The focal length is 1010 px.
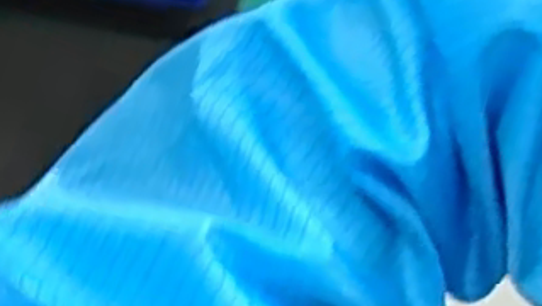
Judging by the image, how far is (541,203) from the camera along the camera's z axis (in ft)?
1.160

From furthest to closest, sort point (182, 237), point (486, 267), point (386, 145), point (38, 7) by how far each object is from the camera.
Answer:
1. point (38, 7)
2. point (486, 267)
3. point (386, 145)
4. point (182, 237)

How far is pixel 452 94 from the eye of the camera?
0.349 meters

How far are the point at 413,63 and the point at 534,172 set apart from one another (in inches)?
2.10

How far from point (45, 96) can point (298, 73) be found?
0.520ft

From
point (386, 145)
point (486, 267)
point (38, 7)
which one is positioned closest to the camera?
point (386, 145)

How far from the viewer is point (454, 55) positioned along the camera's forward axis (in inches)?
13.33

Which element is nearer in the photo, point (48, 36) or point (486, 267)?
point (486, 267)

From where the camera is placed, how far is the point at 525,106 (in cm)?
33.8

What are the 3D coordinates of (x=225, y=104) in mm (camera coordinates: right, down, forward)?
(-16, -17, 352)

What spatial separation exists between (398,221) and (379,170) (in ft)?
0.076

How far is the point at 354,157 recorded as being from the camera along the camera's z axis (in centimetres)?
33.5

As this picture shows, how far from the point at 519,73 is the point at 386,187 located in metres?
0.056

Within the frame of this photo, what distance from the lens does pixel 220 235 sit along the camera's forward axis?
298mm

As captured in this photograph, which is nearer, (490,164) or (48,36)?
(490,164)

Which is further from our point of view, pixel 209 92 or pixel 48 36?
pixel 48 36

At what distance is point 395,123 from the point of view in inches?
13.29

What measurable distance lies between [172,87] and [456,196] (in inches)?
4.29

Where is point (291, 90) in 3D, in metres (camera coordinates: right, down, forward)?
(0.007, -0.022, 0.353)

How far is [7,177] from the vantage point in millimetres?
468

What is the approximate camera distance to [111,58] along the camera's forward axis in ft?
1.534

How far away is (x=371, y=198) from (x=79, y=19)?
18.4 cm

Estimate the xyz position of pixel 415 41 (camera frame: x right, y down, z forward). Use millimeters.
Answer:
(50, -39, 355)
